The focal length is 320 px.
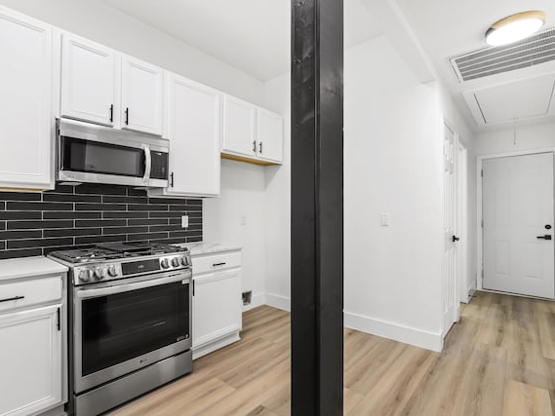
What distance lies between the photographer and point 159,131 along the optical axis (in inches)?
97.7

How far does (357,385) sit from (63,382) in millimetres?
1829

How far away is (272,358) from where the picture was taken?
2.58m

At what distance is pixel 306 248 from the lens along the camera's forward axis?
39.8 inches

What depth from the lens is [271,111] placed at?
149 inches

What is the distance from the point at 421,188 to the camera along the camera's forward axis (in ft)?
9.37

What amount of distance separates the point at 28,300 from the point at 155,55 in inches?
89.1

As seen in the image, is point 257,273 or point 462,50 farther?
point 257,273

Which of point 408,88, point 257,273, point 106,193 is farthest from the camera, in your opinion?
point 257,273

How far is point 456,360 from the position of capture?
2.58 meters

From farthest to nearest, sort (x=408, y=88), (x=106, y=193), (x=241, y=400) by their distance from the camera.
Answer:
(x=408, y=88), (x=106, y=193), (x=241, y=400)

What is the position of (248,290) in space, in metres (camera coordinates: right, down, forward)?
(-0.35, 0.98, 3.74)

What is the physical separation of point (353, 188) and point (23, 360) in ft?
9.30

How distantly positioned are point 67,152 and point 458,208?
159 inches

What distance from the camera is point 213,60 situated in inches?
134

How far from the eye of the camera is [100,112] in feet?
7.07

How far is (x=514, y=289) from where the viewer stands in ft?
15.2

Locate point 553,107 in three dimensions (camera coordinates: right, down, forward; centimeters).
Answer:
(320, -116, 378)

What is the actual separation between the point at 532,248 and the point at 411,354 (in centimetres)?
311

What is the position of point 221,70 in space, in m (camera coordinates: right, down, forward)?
(-0.62, -1.52, 3.51)

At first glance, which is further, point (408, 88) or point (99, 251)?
point (408, 88)

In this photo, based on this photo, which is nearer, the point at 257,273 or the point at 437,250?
the point at 437,250

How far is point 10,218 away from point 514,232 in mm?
5760
